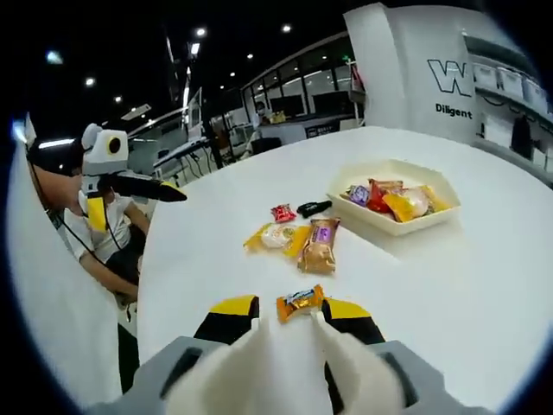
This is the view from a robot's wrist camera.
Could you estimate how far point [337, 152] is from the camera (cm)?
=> 53.4
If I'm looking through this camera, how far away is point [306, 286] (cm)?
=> 16.7
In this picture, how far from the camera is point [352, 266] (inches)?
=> 6.9
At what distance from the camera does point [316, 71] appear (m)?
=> 2.979
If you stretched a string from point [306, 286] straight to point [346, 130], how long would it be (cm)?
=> 93.5
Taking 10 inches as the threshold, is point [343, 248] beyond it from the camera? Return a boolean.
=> False
